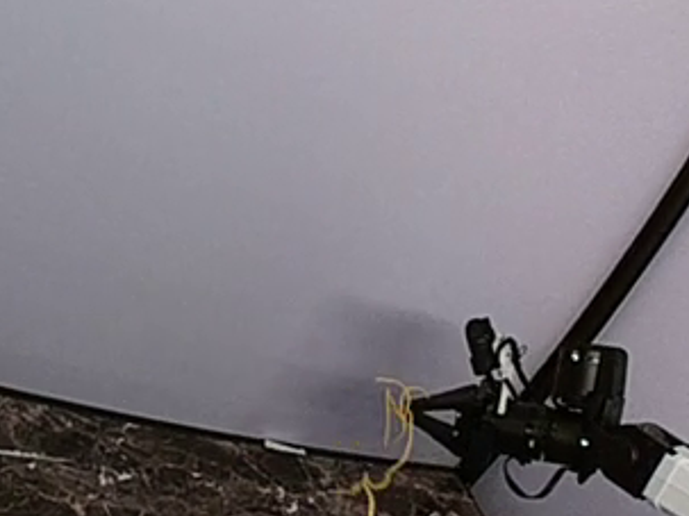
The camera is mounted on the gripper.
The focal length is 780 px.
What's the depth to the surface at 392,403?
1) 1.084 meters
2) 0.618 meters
1) 1.084 meters
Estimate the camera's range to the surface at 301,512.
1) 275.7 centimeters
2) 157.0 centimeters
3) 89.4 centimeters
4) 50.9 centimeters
3) 89.4 centimeters
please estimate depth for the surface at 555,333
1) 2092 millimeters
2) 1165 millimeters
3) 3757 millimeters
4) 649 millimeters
2) 1165 millimeters
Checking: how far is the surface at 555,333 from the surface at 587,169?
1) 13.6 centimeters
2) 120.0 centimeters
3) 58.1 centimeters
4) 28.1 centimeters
4) 28.1 centimeters
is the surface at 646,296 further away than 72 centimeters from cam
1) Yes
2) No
1) Yes
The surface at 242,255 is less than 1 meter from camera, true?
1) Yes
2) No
1) Yes
